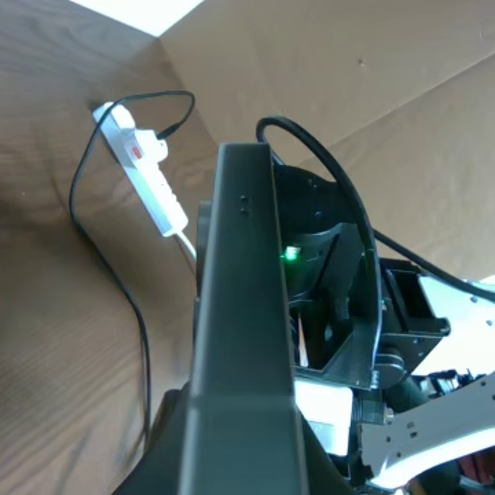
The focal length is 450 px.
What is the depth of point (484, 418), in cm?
40.9
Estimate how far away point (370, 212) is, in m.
0.973
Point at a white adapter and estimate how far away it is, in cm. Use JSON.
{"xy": [139, 150], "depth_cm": 60.2}
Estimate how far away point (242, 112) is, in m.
1.001
